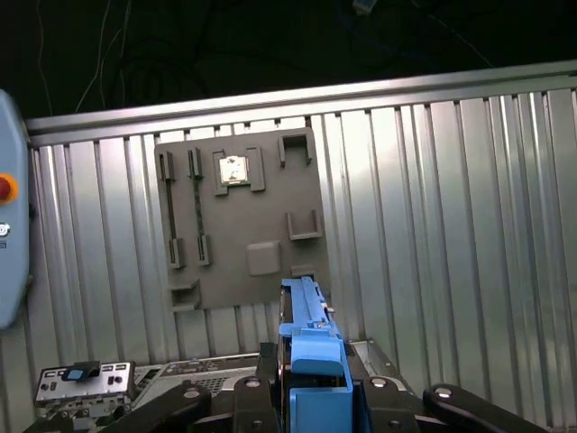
pixel [520, 22] range from camera (m):
1.3
pixel [345, 53] range from camera (m):
1.3
pixel [325, 290] range from camera (m):
0.5
pixel [453, 35] range from camera (m):
1.3
pixel [145, 80] range from camera (m):
1.3
